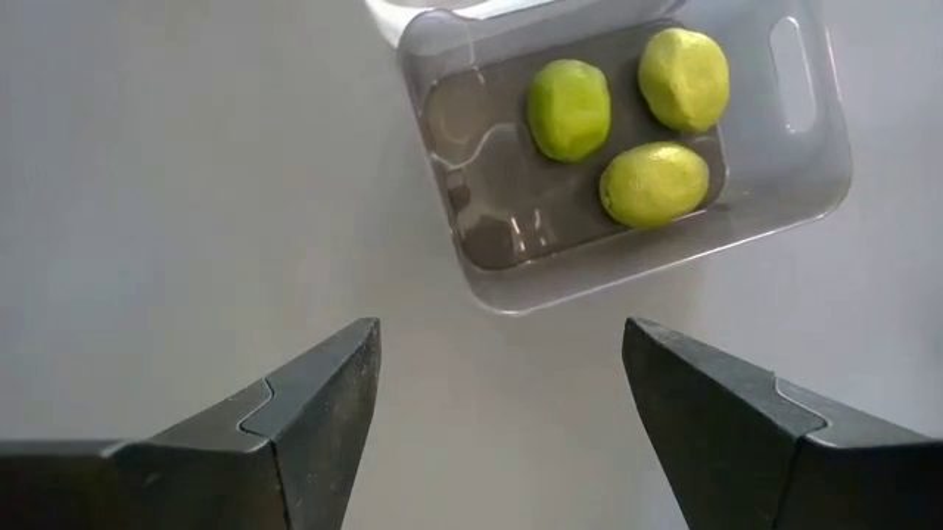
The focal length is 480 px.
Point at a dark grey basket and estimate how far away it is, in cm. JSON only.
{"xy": [766, 193], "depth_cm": 26.5}
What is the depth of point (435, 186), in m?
0.289
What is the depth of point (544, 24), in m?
0.285
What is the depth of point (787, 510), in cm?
6.1
